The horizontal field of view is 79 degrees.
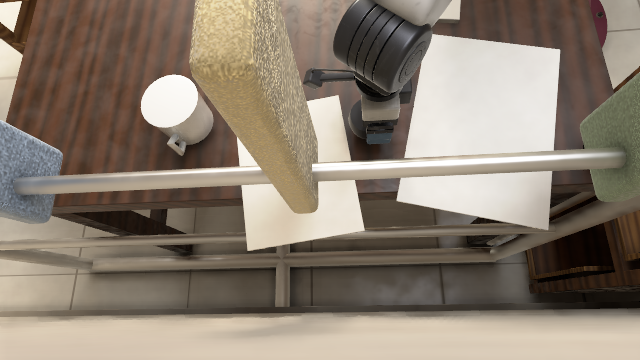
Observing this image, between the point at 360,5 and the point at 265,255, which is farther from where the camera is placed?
the point at 265,255

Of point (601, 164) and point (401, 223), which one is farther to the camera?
point (401, 223)

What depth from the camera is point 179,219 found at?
59.58 inches

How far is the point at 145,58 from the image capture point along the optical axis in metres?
0.810

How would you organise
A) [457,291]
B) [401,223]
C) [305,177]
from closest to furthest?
[305,177] < [457,291] < [401,223]

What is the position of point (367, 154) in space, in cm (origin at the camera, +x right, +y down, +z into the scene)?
(8.4, -4.5, 69.3)

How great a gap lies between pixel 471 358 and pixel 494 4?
0.812 metres

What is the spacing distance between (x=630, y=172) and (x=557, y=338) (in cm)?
37.6

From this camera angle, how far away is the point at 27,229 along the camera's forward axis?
5.147 feet

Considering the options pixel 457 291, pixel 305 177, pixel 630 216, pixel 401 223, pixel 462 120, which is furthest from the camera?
pixel 401 223

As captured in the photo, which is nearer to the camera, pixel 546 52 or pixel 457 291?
pixel 546 52

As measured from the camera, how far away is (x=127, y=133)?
0.759 meters

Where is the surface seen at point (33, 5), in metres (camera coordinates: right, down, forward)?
(-1.036, -0.631, 1.416)

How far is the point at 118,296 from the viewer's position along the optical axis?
1446mm

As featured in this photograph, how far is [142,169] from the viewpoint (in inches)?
28.79

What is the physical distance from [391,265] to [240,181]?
38.97 inches

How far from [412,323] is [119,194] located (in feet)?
1.938

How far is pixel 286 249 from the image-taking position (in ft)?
4.574

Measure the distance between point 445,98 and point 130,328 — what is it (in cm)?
60.4

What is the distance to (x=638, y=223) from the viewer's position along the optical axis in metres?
0.840

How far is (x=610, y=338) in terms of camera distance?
0.173m

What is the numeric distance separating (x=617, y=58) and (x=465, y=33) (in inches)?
46.93

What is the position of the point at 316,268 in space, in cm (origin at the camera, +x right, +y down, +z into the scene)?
(-1.3, 31.6, 140.1)
